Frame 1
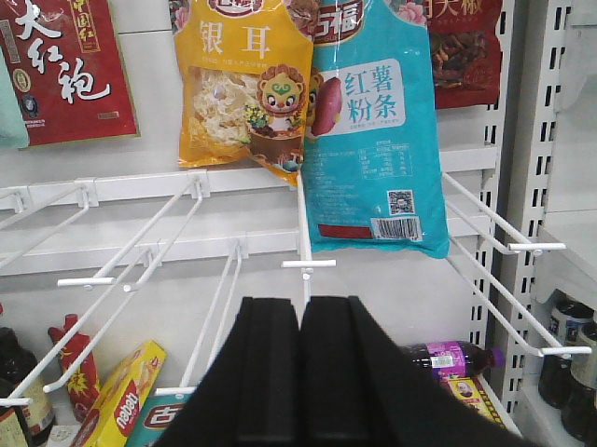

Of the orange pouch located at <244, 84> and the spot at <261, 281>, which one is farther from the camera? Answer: The spot at <261, 281>.
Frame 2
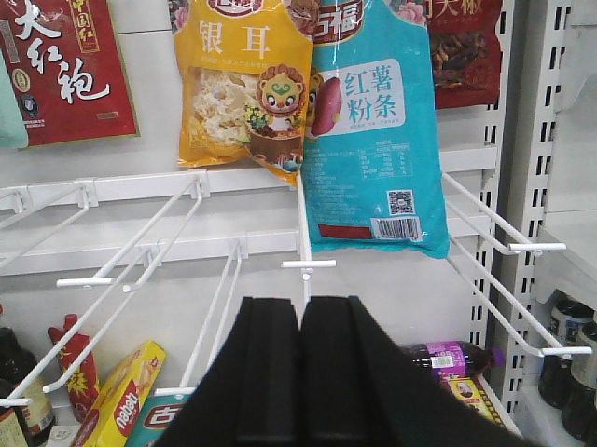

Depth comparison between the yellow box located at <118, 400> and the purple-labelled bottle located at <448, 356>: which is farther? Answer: The purple-labelled bottle.
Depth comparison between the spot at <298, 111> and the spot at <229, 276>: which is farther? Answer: The spot at <229, 276>.
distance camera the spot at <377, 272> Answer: 71.4 centimeters.
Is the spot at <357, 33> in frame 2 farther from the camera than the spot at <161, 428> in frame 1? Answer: Nope.
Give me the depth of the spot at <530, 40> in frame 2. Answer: 62.4 centimeters.
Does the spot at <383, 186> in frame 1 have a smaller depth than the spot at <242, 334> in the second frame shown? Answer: Nope.
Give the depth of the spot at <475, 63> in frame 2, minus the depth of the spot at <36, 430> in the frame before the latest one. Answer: -12.3 centimeters.
